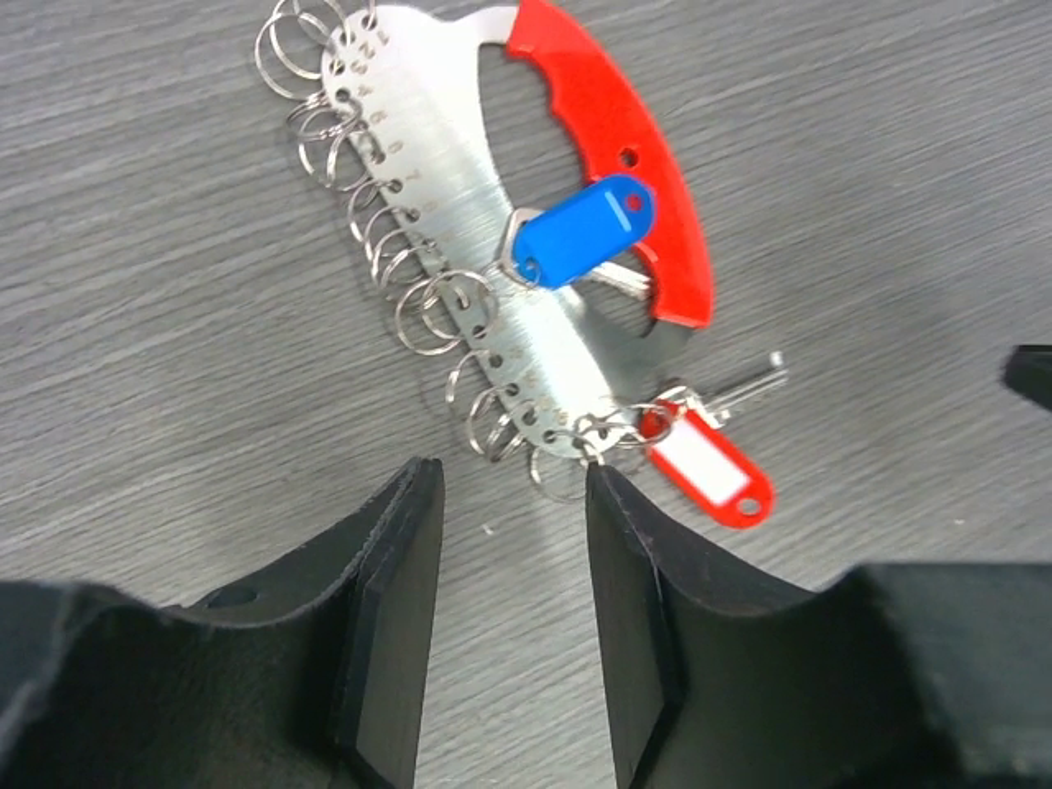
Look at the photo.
Operator: Which vertical edge of the picture, left or right, is nearest to the red tag at <710, 467>?
Robot: Right
Operator: If you rotated this photo by 180 degrees, would the red curved grip be the higher of the two, compared with the red tag at <710, 467>?
Robot: No
Operator: Would a gripper nudging the red tag at <710, 467> straight to the image's closest side edge push it left or right?
Robot: Right
Operator: Cropping slivers off the image's lower edge, which object is lost sooner, the red curved grip or the red tag at <710, 467>?
Robot: The red tag
